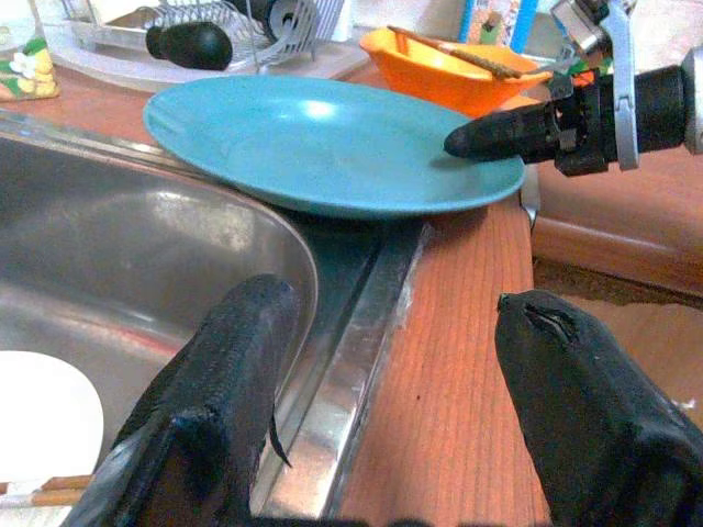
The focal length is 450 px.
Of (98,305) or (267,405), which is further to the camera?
(98,305)

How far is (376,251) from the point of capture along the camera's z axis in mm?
237

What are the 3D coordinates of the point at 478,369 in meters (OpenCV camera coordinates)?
(0.050, 0.042, 0.184)

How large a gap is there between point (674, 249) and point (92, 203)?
1.329ft

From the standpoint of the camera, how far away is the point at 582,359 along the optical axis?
7.1 centimetres

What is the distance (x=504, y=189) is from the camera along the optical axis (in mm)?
243

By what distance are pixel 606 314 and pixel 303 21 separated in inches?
18.43

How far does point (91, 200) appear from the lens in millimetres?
306

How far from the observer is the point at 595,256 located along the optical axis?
0.32 m

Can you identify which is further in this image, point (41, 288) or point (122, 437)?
point (41, 288)

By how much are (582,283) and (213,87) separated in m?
0.31

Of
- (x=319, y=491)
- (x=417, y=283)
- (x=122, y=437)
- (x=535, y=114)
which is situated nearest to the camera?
(x=122, y=437)

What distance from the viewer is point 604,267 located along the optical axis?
1.052ft

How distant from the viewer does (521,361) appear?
0.09 m

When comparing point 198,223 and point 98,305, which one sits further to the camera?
point 98,305

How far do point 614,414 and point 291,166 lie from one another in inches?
10.39

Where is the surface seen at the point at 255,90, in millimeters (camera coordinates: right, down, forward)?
(-77, -136, 339)

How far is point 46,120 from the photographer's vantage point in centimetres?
32.8

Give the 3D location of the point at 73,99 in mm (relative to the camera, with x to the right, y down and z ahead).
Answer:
(-245, -146, 380)

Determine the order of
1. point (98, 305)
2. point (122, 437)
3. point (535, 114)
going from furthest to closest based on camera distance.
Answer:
point (98, 305)
point (535, 114)
point (122, 437)

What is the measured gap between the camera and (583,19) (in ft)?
0.85

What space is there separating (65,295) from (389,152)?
0.942ft

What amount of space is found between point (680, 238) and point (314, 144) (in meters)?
0.27
